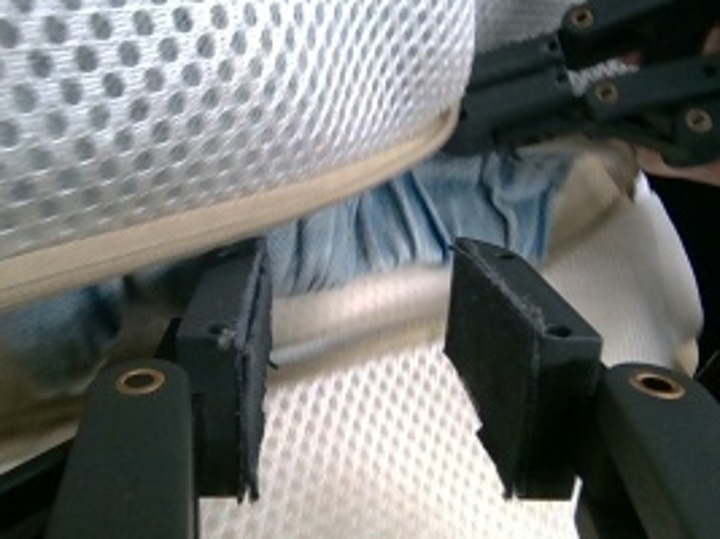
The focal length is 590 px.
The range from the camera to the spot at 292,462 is 0.105 m.
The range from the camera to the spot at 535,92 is 0.158 m.
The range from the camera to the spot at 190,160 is 0.097 m.
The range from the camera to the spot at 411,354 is 0.140 m.
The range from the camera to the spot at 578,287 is 0.208 m.
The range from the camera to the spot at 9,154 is 0.076 m.
